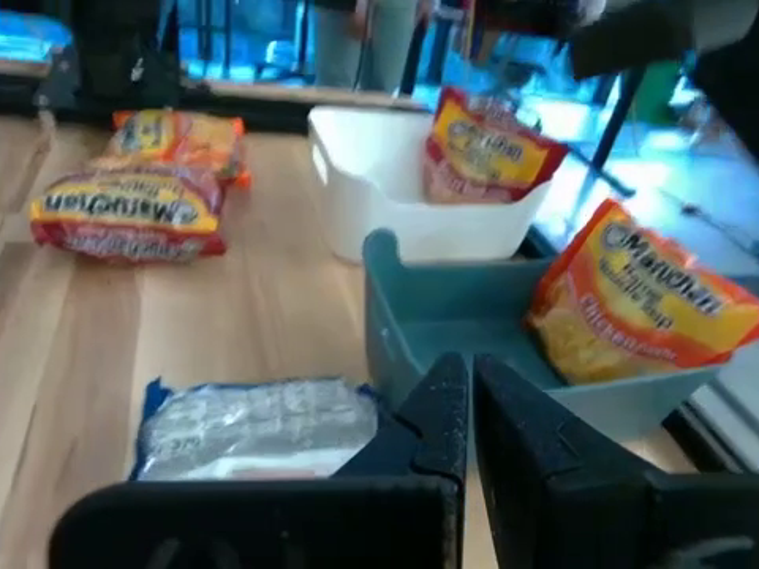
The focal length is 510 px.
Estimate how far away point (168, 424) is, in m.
0.237
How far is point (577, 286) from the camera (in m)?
0.347
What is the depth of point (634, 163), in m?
3.438
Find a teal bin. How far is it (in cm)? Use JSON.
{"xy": [449, 307], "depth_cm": 36.7}
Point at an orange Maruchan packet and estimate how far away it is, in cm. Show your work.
Location: (634, 313)
Edges: (552, 267), (710, 364)
Apparent span = √((710 − 552)² + (364 − 267)²) = 185 px
Actual span ≈ 12.5 cm
Depth = focal length × actual span / apparent span = 510 × 12.5 / 185 = 34.5 cm
